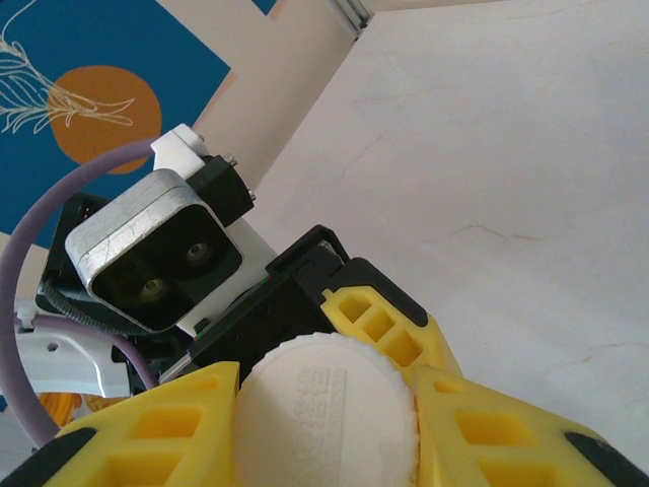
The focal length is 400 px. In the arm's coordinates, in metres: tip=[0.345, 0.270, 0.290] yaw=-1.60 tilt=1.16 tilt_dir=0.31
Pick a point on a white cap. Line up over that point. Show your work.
White cap: at (326, 416)
Spot straight below the gripper: (328, 385)
Gap right in the picture: about 0.008 m
Gap up in the picture: about -0.009 m
Picture right, in the arm's axes = (cos(yaw), sin(yaw)) = (cos(-1.60), sin(-1.60)) = (-0.029, -1.000)
Picture up, in the arm's axes = (-sin(yaw), cos(yaw)) = (1.000, -0.029)
Move = gap right * picture right + gap up * picture up = 0.008 * (-0.029, -1.000) + (-0.009) * (1.000, -0.029) = (-0.009, -0.008) m
New position = tip + move = (0.345, 0.270) + (-0.009, -0.008) = (0.336, 0.262) m
Distance to move = sqrt((-0.009)^2 + (-0.008)^2) = 0.012 m
Lined up to begin with (within 0.02 m)? 0.012 < 0.02, so yes
